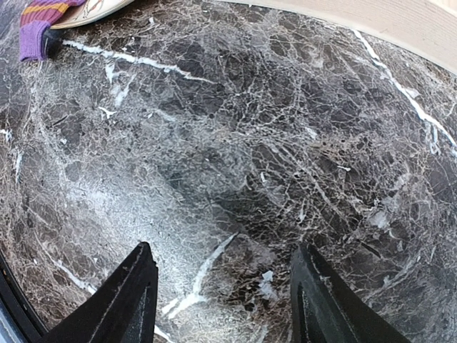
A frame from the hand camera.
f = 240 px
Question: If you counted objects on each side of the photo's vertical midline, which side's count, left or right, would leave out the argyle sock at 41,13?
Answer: right

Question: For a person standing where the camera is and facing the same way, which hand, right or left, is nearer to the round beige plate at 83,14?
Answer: left

